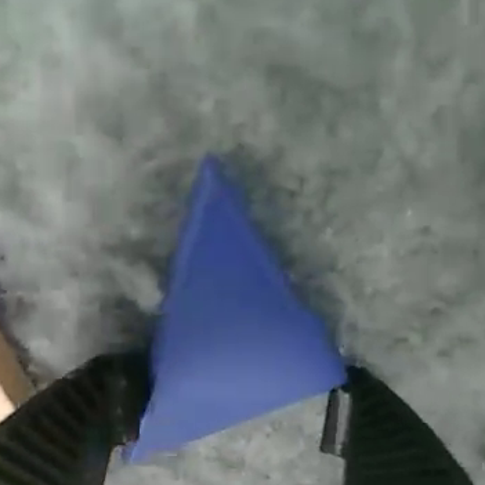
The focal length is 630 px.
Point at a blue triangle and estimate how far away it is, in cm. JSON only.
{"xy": [242, 351], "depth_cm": 10.5}
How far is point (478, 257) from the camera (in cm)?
10.1
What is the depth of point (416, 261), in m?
0.102
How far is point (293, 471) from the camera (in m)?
0.133
